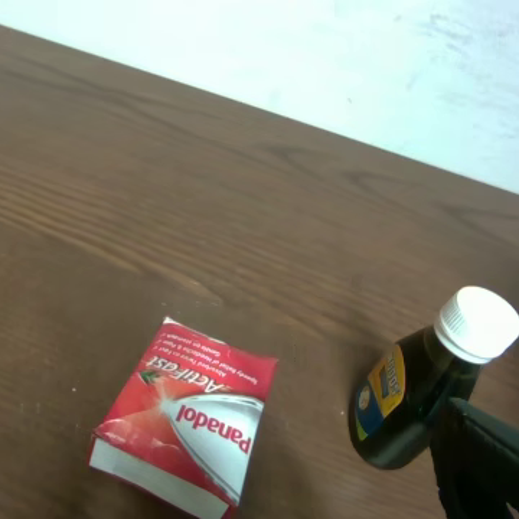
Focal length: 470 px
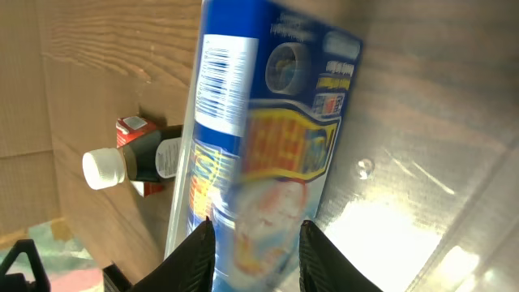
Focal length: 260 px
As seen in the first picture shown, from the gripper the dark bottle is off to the right.
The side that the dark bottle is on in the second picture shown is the left.
